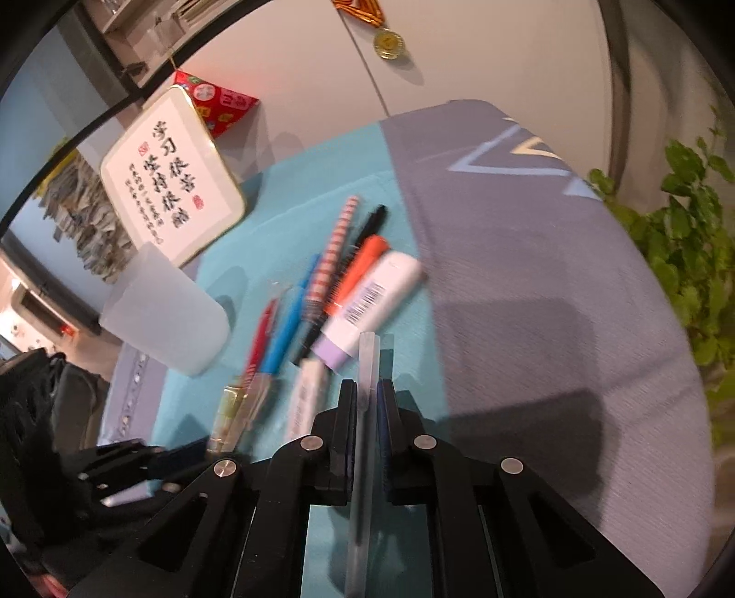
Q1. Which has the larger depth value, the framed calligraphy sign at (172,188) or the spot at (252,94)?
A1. spot at (252,94)

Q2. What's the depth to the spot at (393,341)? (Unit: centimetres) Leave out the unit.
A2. 15.5

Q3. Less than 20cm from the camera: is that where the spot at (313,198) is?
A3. no

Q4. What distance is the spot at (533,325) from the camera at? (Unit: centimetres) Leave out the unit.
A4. 12.6

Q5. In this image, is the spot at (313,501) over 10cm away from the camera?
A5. no

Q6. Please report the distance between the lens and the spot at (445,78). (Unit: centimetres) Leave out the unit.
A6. 38.6

